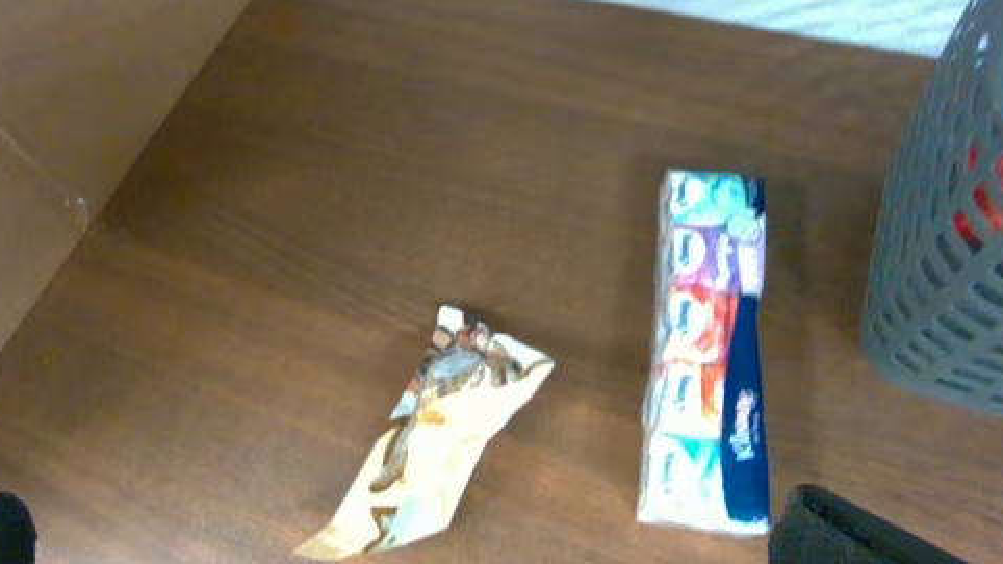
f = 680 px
### The tissue pack is fixed in place; which horizontal direction should the wrapper be shifted to reach it?
right

### Can you confirm whether the tissue pack is wider than 14 cm? Write 1 for yes and 0 for no.
0

